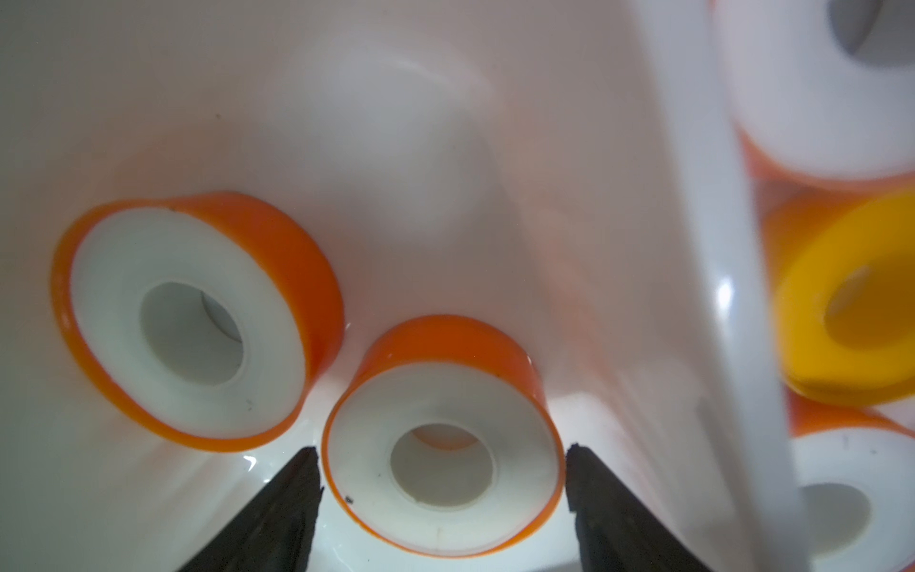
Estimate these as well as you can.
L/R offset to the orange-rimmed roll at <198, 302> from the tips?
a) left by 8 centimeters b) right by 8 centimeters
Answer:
a
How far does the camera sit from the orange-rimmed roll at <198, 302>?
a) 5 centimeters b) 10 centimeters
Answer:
b
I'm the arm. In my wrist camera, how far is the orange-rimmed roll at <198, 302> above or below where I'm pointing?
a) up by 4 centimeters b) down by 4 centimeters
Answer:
a
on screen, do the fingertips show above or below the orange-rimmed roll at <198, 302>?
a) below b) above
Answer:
a
